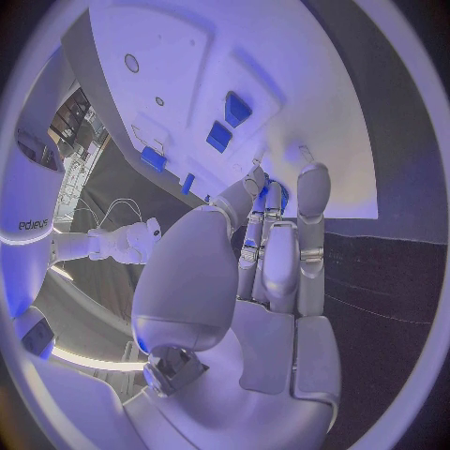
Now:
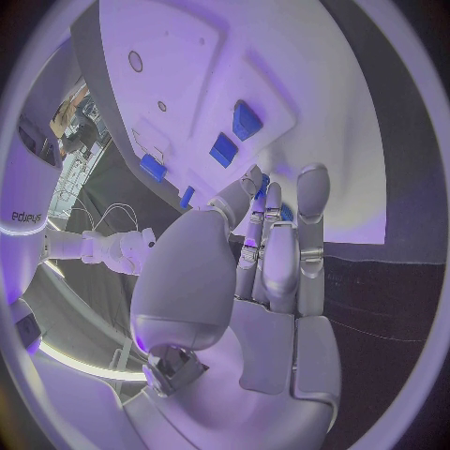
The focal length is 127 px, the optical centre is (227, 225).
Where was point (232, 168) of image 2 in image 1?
[228, 152]
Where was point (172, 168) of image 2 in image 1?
[172, 157]
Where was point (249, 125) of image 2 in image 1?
[239, 113]
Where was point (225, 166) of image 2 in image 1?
[221, 151]
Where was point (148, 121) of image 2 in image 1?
[146, 116]
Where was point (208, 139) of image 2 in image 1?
[204, 127]
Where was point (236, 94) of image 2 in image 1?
[226, 86]
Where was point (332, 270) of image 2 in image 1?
[331, 248]
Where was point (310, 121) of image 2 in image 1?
[295, 104]
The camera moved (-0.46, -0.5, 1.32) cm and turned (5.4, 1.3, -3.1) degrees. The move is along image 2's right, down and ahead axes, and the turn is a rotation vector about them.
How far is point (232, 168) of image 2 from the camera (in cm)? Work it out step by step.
Match in image 1: (228, 152)
Lens distortion: too large to triangulate
Estimated depth ≈ 15.0 cm
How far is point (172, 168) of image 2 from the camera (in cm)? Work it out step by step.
Match in image 1: (172, 157)
Lens distortion: too large to triangulate
Estimated depth ≈ 24.8 cm
